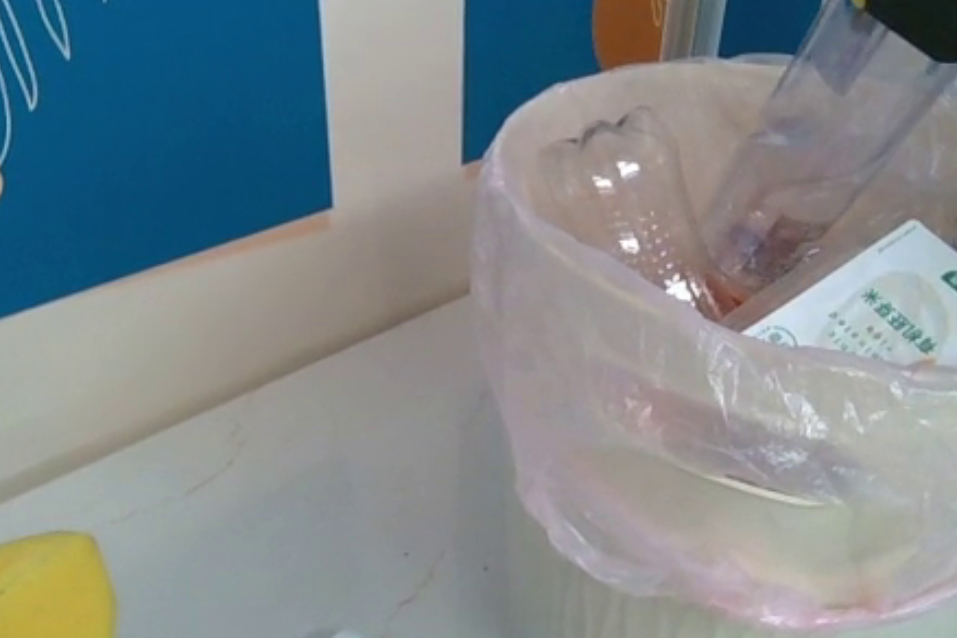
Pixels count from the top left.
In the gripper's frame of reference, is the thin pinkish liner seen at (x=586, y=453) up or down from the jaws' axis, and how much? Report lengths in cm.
Down 10.0 cm
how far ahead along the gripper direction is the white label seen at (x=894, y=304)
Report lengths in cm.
20.0 cm
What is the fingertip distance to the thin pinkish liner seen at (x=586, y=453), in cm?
17.8 cm
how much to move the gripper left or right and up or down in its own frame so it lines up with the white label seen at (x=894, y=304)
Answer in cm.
Right 13.0 cm / down 7.7 cm
